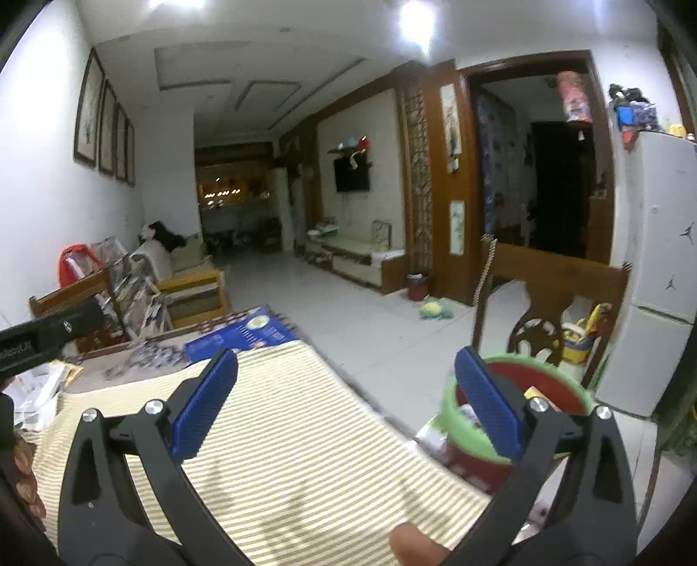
> Which one is closer up, the spot at pixel 551,355 or the spot at pixel 399,302?
spot at pixel 551,355
> At what distance from the camera does the spot at pixel 221,90 appear? [meters] Leave out the unit.
2.28
> Looking at this photo, what's the depth of the spot at pixel 483,387? [meters] Leave out the unit.
0.08
> Camera distance of the spot at pixel 438,294? [meters] Leave out the unit.
2.53
